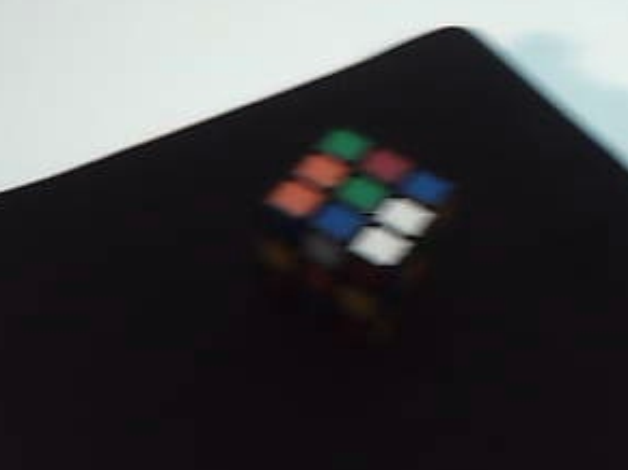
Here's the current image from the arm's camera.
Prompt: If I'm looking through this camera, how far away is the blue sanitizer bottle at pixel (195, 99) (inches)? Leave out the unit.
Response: no blue sanitizer bottle visible

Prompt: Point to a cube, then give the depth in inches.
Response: (357, 212), 15.2 inches

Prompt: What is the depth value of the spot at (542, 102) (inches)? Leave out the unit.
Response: 20.9

